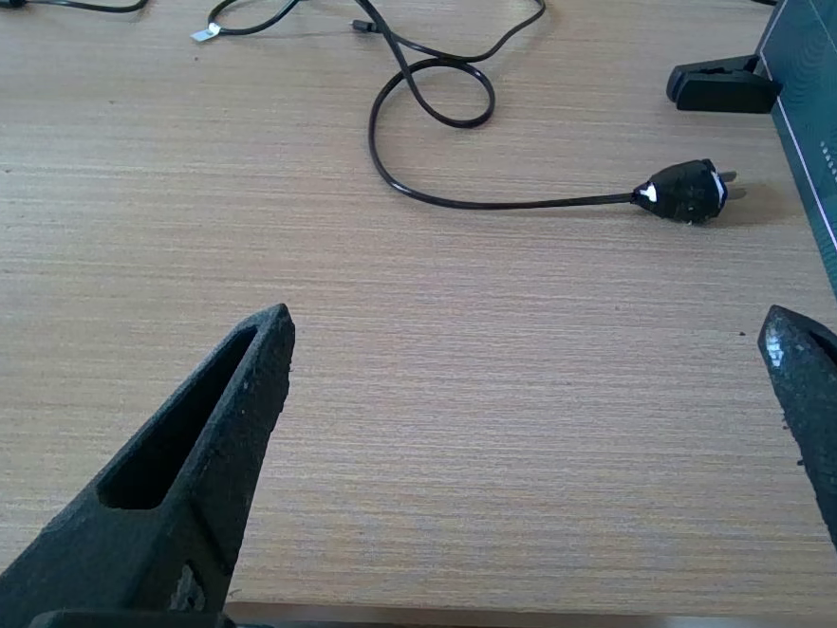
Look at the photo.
Can I get the width of the plug near (686, 193)?
Answer:
Roughly 3.6 centimeters
